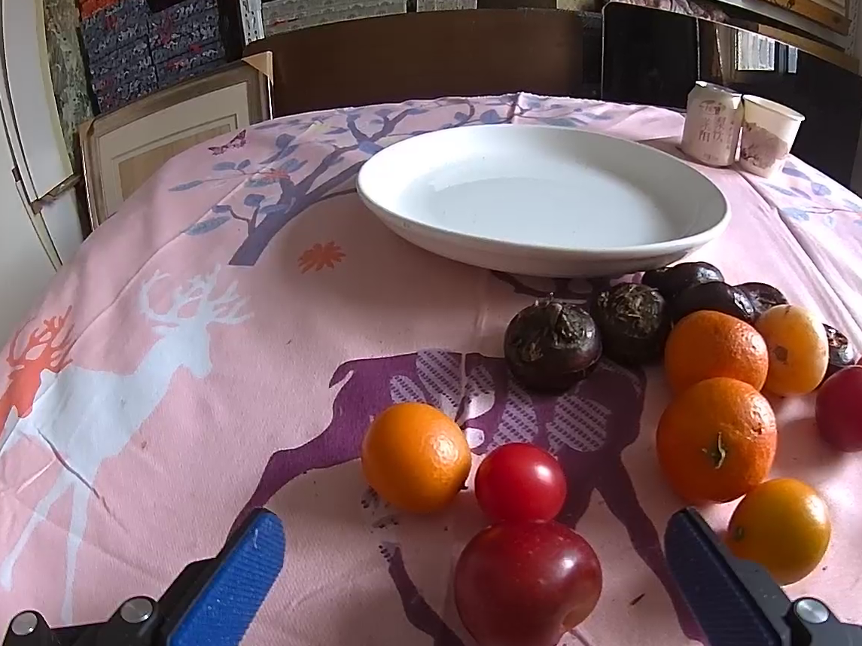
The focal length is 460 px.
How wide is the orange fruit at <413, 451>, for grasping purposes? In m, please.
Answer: 0.035 meters
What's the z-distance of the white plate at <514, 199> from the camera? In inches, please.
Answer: 12.4 inches
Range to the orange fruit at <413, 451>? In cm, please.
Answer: 14.0 centimeters
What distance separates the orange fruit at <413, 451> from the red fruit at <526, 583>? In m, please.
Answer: 0.054 meters
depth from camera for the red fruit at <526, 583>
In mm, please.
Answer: 105 millimeters
